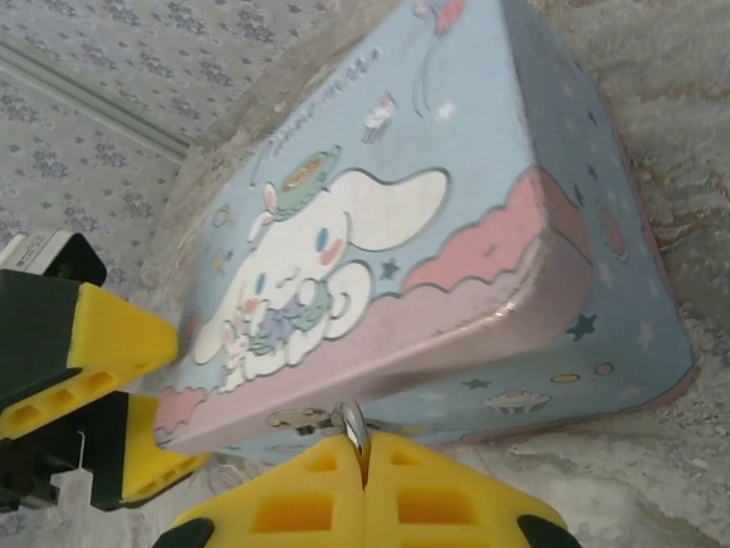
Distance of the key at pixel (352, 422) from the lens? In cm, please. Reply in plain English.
9.4 cm from the camera.
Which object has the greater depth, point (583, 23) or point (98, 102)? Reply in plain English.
I think point (98, 102).
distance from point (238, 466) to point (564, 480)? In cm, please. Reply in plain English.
Around 19.8 cm, point to point.
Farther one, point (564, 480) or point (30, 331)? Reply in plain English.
Point (30, 331), it's more distant.
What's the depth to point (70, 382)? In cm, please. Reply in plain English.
Its depth is about 16.5 cm.
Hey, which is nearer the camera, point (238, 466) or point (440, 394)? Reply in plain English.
Looks like point (440, 394).
